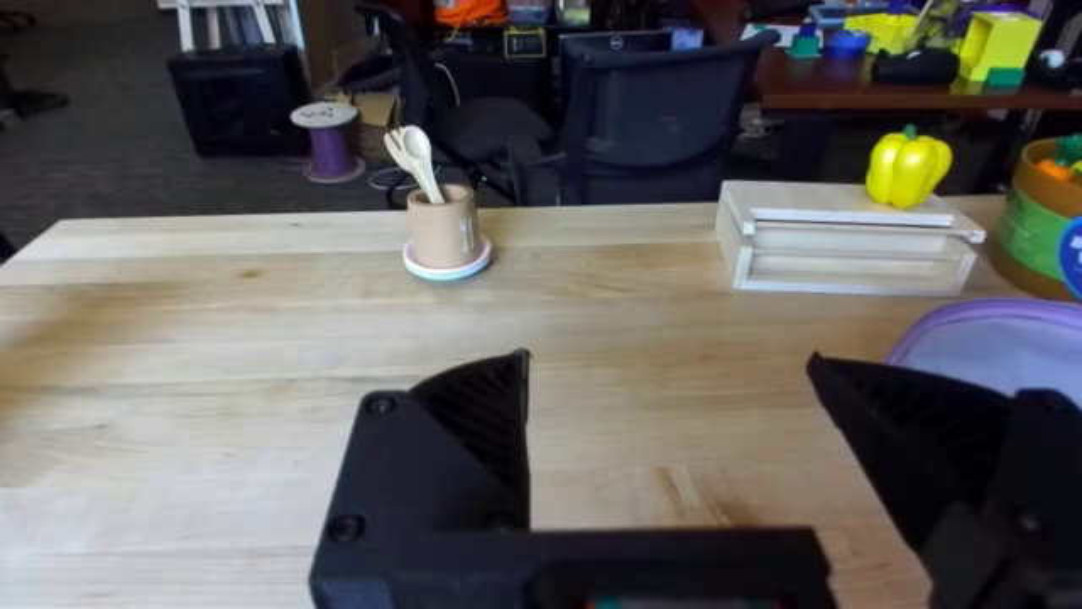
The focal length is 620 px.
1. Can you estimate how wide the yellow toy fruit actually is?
5.6 centimetres
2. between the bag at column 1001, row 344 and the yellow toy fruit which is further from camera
The yellow toy fruit
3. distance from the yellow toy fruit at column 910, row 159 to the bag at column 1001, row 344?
21.8 centimetres
